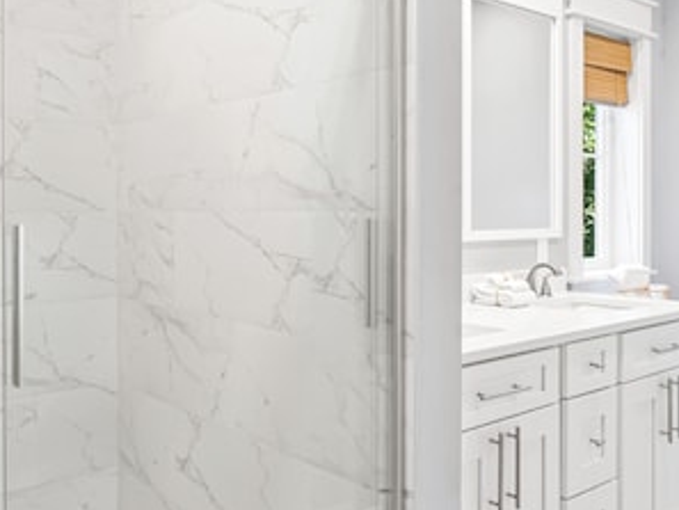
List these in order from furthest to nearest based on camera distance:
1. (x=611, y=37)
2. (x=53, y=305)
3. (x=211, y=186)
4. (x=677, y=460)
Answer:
(x=611, y=37) → (x=677, y=460) → (x=211, y=186) → (x=53, y=305)

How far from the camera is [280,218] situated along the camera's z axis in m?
1.47

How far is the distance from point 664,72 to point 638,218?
75 centimetres

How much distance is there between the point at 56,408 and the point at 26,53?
0.59 m

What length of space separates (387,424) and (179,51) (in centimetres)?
89

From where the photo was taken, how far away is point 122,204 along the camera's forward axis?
48.1 inches

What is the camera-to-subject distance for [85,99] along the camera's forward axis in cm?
116

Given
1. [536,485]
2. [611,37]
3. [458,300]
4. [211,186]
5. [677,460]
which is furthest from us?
[611,37]

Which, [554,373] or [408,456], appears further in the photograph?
[554,373]

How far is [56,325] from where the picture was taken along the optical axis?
3.71 feet

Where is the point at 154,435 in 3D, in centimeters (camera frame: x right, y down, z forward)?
(-36, 34, 133)

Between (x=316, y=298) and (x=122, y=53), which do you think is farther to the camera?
(x=316, y=298)

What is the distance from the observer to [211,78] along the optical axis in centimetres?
137

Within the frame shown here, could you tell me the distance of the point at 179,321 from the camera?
4.42 ft

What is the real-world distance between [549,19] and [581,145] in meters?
0.56

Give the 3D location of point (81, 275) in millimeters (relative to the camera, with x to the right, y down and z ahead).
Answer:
(-443, 35, 1165)

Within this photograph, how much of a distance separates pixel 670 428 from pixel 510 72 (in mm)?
1396

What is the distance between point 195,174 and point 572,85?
225cm

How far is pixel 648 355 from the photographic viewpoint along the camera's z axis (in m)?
2.56

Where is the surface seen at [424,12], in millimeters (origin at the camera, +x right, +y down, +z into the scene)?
(169, -512, 1528)

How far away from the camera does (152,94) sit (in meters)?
1.27

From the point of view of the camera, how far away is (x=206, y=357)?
140 centimetres

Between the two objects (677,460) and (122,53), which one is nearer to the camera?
(122,53)
